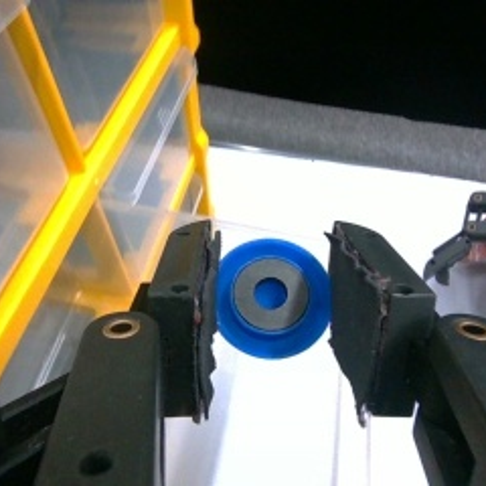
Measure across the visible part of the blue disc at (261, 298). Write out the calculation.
Actual size ≈ 2.2 cm
Edges: (219, 298), (329, 298)
Apparent size = 329 − 219 = 110 px
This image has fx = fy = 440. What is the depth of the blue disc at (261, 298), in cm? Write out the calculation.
Depth = focal length × actual size / apparent size = 440 × 2.2 / 110 = 8.8 cm
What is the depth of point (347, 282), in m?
0.09
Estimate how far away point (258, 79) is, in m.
1.45
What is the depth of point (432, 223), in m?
0.43
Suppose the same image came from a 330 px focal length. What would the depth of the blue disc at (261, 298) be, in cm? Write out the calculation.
Depth = focal length × actual size / apparent size = 330 × 2.2 / 110 = 6.6 cm
